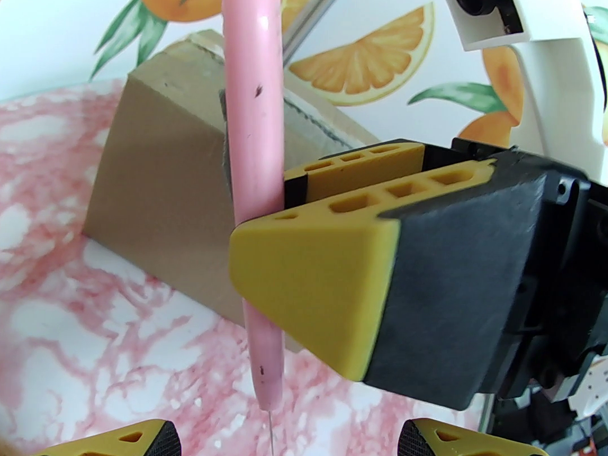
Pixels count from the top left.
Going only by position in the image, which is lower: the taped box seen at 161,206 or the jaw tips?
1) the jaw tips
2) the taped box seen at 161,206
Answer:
1)
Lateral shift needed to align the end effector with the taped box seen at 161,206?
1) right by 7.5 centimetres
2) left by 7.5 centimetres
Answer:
2)
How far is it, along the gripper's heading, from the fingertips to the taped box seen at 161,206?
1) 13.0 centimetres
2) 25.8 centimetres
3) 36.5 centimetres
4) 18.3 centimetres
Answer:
4)
